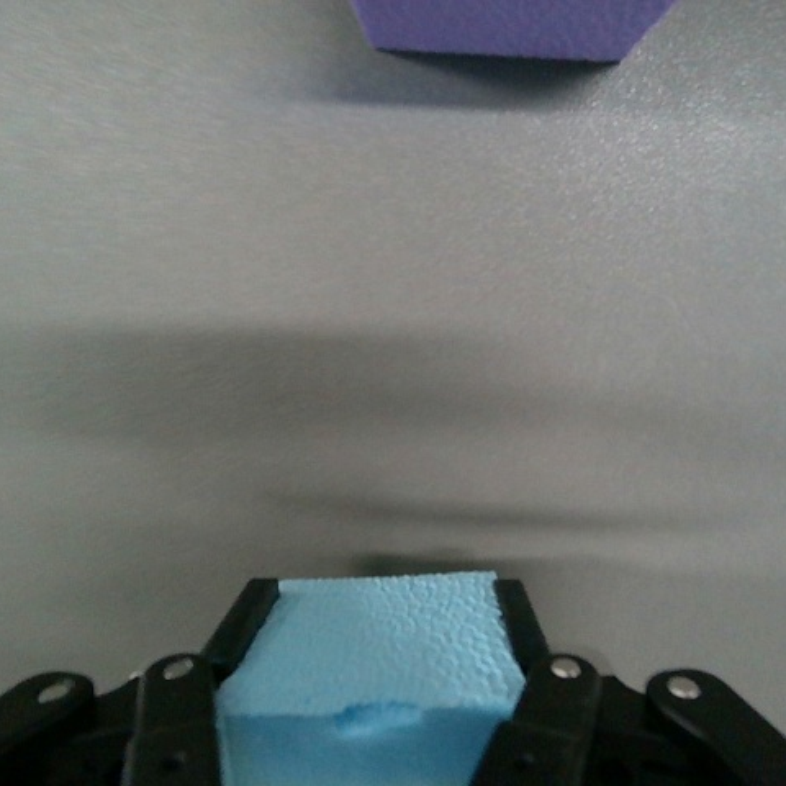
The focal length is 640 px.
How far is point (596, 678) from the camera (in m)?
0.112
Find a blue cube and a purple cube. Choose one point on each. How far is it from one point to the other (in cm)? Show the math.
Blue cube: pixel (372, 680), depth ≈ 11.4 cm
Purple cube: pixel (508, 28), depth ≈ 13.4 cm
Offset in the image plane ≈ 13.2 cm
Depth offset = 13.4 - 11.4 = 2.0 cm
Distance = √(offset in the image plane² + depth offset²) = √(13.2² + 2.0²) = 13.4 cm
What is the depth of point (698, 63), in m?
0.152
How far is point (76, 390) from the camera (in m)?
0.179
